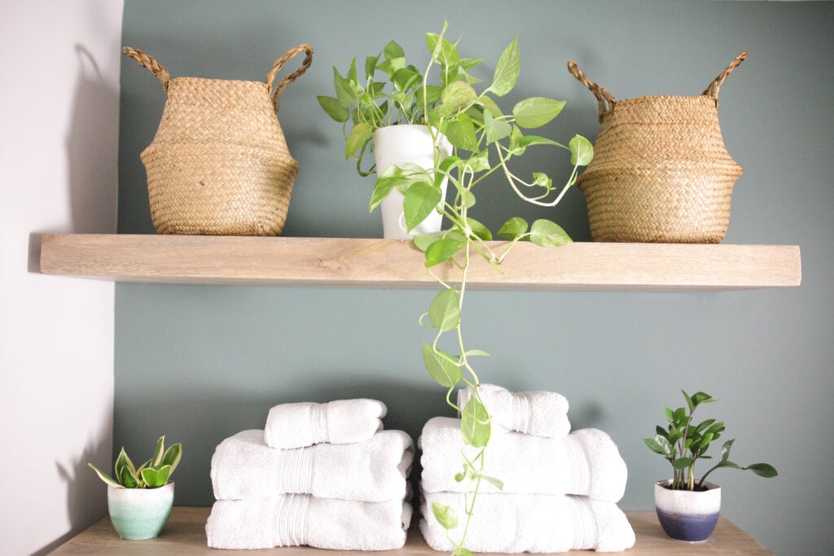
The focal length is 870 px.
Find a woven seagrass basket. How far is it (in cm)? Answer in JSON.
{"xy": [219, 154], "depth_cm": 139.3}
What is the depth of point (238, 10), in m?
1.679
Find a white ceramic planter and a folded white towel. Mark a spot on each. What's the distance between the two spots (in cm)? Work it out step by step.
White ceramic planter: pixel (398, 155), depth ≈ 140.5 cm
Folded white towel: pixel (308, 523), depth ≈ 142.4 cm
Offset across the image ≈ 61.8 cm
Depth offset = 142.4 - 140.5 = 1.9 cm
Total distance = √(offset across the image² + depth offset²) = √(61.8² + 1.9²) = 61.8 cm
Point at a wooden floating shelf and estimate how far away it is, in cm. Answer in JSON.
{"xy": [409, 264], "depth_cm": 135.6}
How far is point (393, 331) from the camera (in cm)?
165.8
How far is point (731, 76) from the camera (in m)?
1.696
